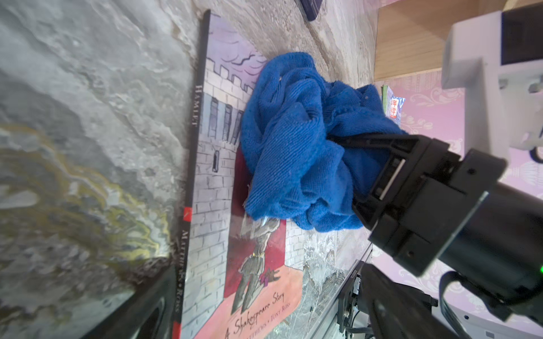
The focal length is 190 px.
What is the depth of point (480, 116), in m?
0.115
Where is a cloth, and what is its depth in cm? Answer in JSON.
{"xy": [306, 172], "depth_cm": 12.4}
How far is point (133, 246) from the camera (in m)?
0.084
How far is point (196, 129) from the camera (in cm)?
10.5
